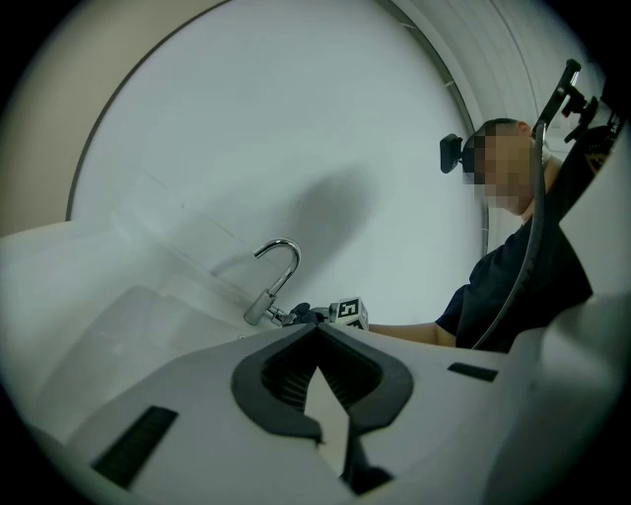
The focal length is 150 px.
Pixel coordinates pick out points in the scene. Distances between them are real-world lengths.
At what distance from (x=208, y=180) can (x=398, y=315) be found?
3.617 feet

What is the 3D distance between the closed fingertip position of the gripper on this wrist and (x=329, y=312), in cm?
29.2

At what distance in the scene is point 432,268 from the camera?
85.1cm

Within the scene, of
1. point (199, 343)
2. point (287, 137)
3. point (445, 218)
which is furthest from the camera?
point (445, 218)

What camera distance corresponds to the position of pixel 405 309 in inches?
32.82

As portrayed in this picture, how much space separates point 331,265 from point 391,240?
1.013 ft

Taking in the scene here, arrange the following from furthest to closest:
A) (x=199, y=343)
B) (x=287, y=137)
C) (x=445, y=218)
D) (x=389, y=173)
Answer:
(x=445, y=218), (x=389, y=173), (x=287, y=137), (x=199, y=343)

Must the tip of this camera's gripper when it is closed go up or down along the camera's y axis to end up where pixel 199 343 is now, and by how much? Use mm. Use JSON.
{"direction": "down", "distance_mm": 176}

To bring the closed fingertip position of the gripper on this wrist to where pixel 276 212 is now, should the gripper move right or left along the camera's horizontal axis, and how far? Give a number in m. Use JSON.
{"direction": "left", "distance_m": 0.120}

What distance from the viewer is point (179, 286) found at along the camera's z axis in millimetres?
290

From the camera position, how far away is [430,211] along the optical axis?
69.4cm

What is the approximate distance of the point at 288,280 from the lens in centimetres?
47.5

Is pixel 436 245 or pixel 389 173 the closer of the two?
pixel 389 173

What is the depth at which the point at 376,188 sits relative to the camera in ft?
1.690

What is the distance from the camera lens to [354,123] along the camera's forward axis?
41.5 centimetres

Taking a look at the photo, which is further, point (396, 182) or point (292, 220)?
point (396, 182)

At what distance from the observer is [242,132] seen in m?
0.310

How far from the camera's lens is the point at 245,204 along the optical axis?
372 mm

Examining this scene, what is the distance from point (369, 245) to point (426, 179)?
506 mm

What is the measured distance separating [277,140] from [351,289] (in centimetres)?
58.2

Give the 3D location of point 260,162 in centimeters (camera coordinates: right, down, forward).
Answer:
(-14.9, -24.3, 35.4)

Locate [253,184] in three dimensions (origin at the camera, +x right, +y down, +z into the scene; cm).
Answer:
(-16.7, -18.1, 36.5)

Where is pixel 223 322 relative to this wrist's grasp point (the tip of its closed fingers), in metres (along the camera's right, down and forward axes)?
(-0.237, 0.120, 0.205)

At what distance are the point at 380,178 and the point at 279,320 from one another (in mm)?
611

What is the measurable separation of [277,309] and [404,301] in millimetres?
761

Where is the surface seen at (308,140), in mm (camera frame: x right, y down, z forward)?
(-23, -331, 381)
